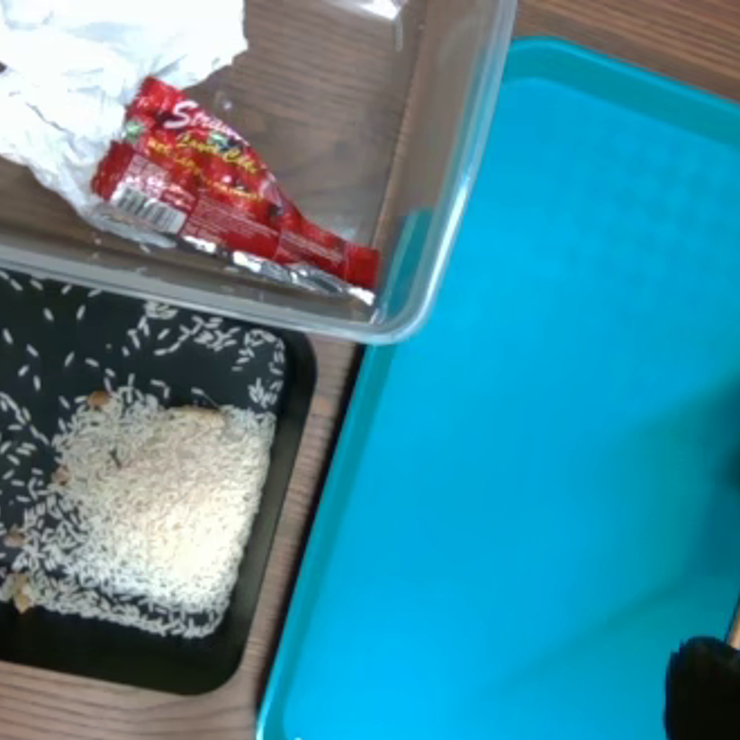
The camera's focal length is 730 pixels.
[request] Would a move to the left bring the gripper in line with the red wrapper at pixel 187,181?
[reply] yes
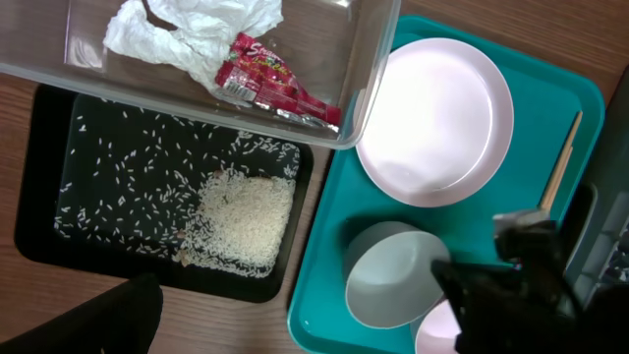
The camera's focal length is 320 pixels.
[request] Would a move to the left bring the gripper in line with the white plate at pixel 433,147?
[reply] no
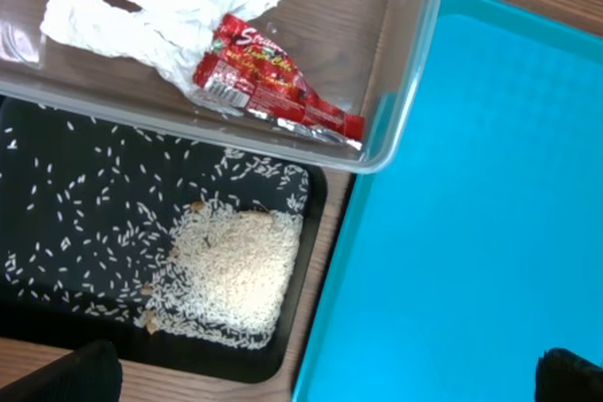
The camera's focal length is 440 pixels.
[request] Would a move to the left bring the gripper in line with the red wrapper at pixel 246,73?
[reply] yes
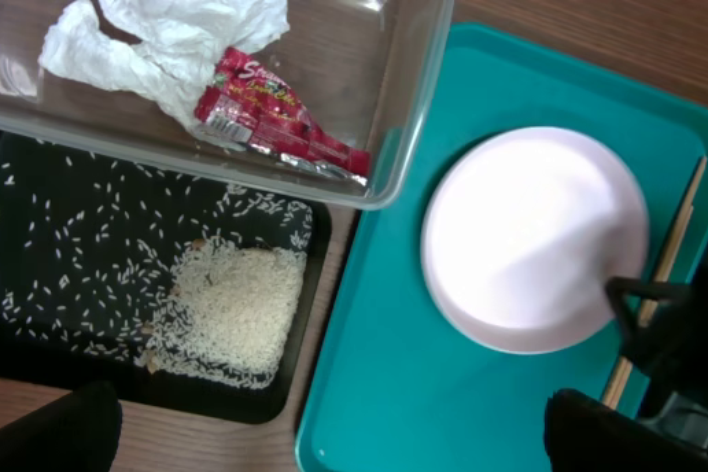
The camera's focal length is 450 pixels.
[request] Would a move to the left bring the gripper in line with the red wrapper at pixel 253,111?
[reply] yes
